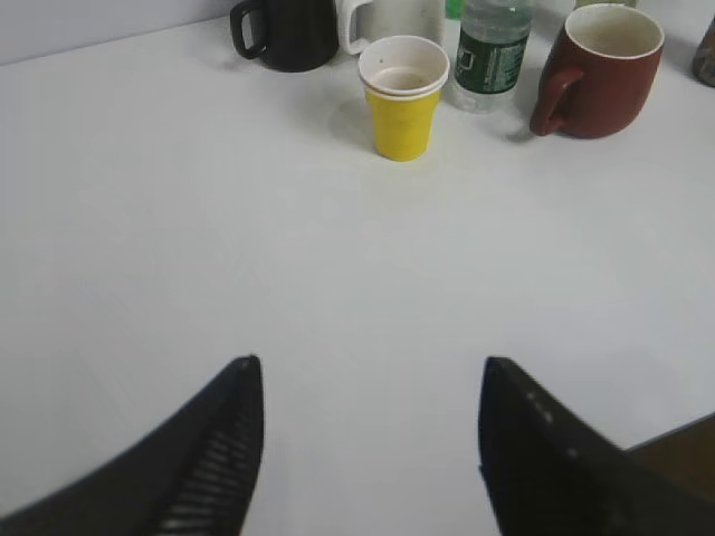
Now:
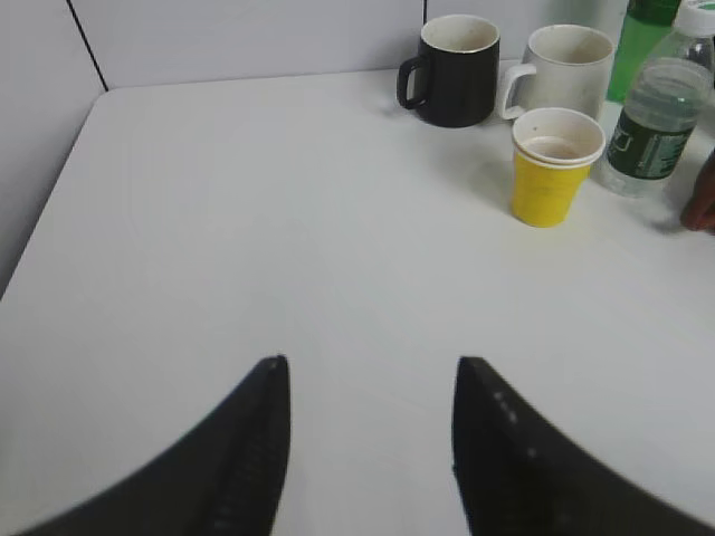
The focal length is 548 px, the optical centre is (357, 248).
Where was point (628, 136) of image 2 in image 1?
[470, 54]
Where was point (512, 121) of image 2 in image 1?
[358, 56]
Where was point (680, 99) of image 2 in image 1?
[512, 9]
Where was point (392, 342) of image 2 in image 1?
[281, 311]
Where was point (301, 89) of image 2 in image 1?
[125, 54]
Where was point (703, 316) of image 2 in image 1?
[564, 217]
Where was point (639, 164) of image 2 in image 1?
[485, 80]
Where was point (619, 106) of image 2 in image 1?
[458, 24]
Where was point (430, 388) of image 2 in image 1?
[328, 348]
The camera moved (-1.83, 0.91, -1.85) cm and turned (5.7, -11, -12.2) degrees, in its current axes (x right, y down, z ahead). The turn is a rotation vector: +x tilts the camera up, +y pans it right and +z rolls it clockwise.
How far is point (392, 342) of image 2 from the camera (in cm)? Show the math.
In image 1: (281, 311)
Lens distortion: small
Corrected for the turn = (281, 311) rotated by (-5.7, 11, 12.2) degrees = (368, 359)
Parallax in x = 368 - 392 = -24 px
Pixels from centre = 368 - 357 = 11 px
Depth = (focal length * move right - pixels from centre * move ahead) / parallax = (548 * (-1.83) - 11 * (-1.85)) / (-24) = (-1002.84 - (-20.35)) / (-24) = -982.49 / (-24) = 40.9 cm
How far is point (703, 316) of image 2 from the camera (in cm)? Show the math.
In image 1: (564, 217)
Lens distortion: small
Corrected for the turn = (564, 217) rotated by (-5.7, 11, 12.2) degrees = (692, 332)
Parallax in y = 332 - 316 = 16 px
Pixels from centre = 332 - 248 = 84 px
Depth = (focal length * move down - pixels from centre * move ahead) / parallax = (548 * 0.91 - 84 * (-1.85)) / 16 = (498.68 - (-155.4)) / 16 = 654.08 / 16 = 40.9 cm
